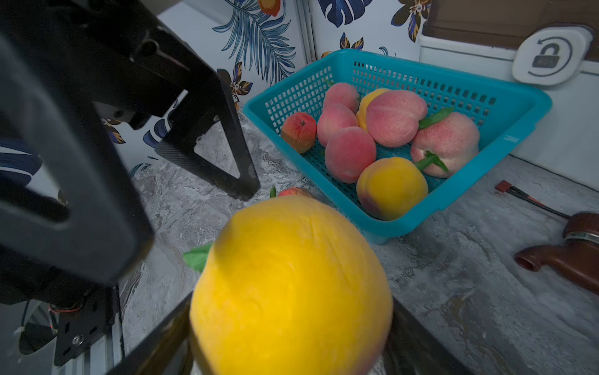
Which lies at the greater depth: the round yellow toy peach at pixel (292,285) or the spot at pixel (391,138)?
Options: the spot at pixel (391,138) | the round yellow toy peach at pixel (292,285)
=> the spot at pixel (391,138)
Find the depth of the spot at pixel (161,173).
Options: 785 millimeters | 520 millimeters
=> 520 millimeters
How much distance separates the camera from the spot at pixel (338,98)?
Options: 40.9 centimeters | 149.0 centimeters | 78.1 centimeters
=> 40.9 centimeters
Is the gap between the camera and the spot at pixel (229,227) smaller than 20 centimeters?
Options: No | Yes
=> Yes
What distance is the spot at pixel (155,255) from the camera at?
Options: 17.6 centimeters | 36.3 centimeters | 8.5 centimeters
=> 36.3 centimeters
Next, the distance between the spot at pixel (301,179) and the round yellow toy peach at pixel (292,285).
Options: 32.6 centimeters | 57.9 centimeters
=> 32.6 centimeters
